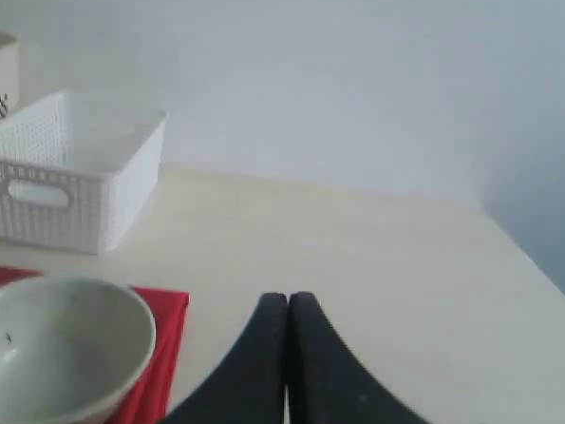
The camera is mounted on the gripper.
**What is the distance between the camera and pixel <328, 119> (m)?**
0.666

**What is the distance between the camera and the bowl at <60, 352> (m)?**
0.348

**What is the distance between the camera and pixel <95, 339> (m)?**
0.356

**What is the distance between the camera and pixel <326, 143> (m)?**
0.685

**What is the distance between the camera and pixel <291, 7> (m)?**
0.587

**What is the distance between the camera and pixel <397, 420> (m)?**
0.067

